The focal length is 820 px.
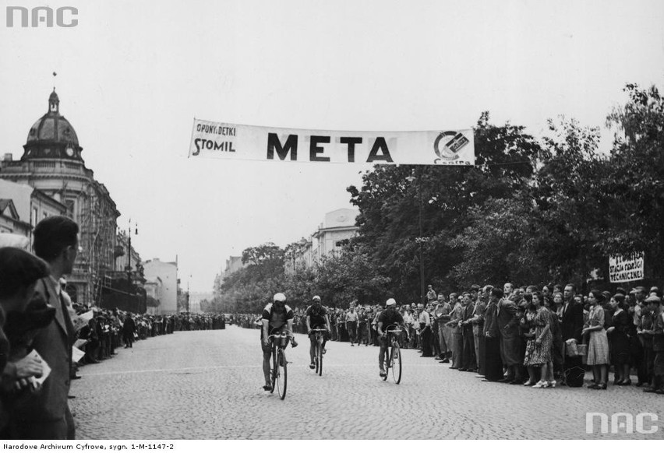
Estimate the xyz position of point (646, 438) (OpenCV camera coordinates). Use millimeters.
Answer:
(3222, 2176, 8359)

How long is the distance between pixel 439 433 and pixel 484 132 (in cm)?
3292

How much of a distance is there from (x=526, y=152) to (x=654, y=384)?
90.3 ft

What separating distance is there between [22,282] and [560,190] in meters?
18.7

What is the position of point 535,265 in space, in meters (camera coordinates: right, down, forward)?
(7.23, 1.40, 29.05)

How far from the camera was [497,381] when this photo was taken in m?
16.6

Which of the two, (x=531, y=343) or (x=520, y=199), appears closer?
(x=531, y=343)

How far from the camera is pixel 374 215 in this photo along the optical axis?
51.6m

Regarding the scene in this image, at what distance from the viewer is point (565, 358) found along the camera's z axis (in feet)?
51.0

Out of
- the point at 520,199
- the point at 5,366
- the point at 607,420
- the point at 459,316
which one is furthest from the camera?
the point at 520,199

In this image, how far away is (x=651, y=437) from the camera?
8.47m

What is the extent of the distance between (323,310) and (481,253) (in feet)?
56.5

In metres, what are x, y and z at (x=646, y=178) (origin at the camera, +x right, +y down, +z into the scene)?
(5.50, -0.84, 14.27)

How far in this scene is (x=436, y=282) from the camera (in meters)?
43.9

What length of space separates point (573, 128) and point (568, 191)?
67.4 inches

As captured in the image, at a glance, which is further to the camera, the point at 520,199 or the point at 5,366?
the point at 520,199

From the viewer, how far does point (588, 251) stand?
20922 millimetres

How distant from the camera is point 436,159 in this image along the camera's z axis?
1354 centimetres

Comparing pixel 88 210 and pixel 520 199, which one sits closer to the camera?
pixel 88 210

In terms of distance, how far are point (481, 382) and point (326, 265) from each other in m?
39.6

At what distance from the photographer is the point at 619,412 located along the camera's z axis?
1092cm

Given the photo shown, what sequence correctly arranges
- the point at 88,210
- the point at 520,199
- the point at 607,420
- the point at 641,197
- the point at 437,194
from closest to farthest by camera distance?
the point at 607,420 < the point at 641,197 < the point at 88,210 < the point at 520,199 < the point at 437,194

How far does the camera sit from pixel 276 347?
44.4 feet
